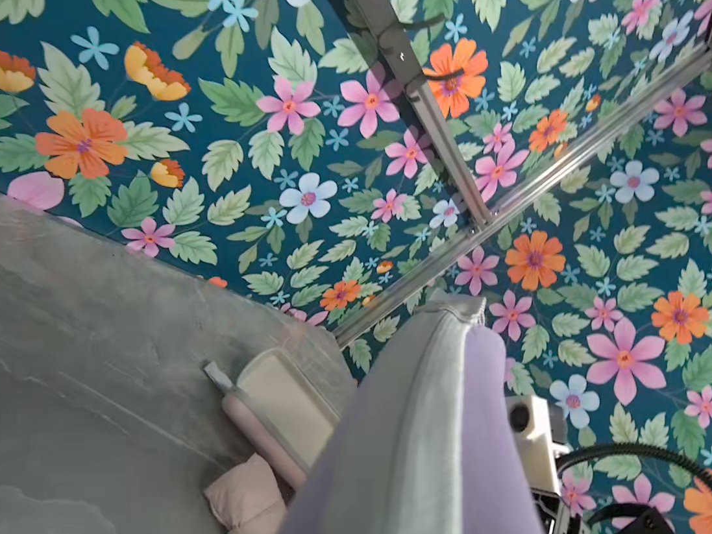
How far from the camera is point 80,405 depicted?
0.408m

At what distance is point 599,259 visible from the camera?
782 millimetres

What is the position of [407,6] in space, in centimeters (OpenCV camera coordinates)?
(6.2, -27.3, 50.0)

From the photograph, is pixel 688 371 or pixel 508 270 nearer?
pixel 688 371

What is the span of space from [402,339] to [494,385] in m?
0.024

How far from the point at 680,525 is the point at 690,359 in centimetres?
25.4

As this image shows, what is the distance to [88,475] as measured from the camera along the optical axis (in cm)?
37.4

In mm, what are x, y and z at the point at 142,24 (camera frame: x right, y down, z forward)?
(-180, -198, 434)

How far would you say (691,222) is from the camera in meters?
0.713

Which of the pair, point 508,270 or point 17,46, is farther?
point 508,270

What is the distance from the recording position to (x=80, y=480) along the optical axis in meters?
0.366

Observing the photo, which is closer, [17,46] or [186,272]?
[17,46]

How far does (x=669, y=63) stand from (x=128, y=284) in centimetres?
98.3

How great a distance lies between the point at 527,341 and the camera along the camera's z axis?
0.812 metres

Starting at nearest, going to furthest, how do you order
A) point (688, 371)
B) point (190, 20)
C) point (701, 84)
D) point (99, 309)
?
point (190, 20), point (99, 309), point (688, 371), point (701, 84)

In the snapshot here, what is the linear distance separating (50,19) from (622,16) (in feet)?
2.354

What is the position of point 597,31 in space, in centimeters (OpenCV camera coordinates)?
(37.8, -34.6, 63.7)

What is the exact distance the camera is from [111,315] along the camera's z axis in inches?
19.74

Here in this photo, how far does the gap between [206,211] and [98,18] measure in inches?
9.06

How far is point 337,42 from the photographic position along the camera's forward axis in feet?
1.680

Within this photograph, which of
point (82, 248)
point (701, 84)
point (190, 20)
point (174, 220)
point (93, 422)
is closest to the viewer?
point (93, 422)

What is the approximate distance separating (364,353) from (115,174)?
23.04 inches

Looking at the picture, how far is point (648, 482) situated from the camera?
2.095ft
